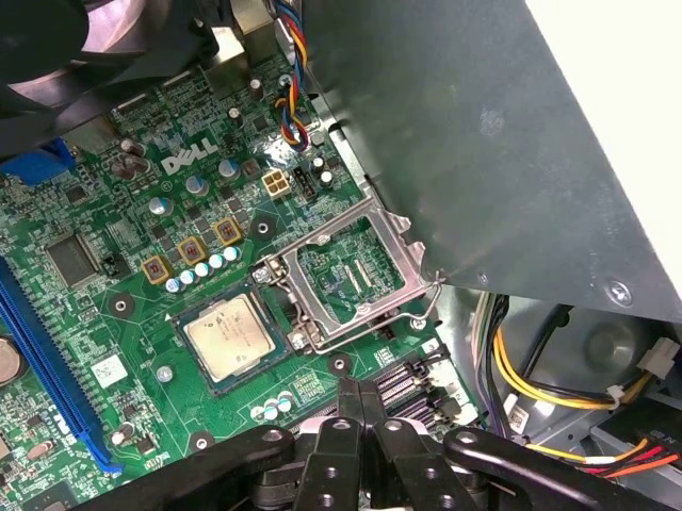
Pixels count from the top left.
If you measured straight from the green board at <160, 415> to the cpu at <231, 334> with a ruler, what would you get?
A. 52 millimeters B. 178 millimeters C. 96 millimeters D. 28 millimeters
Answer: A
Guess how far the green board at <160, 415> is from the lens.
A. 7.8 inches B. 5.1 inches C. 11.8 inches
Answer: A
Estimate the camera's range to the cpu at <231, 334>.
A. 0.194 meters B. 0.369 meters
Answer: A
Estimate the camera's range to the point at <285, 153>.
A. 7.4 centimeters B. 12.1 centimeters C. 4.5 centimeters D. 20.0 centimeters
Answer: D
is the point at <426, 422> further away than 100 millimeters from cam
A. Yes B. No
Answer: A
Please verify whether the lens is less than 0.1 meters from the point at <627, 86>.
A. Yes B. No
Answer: A
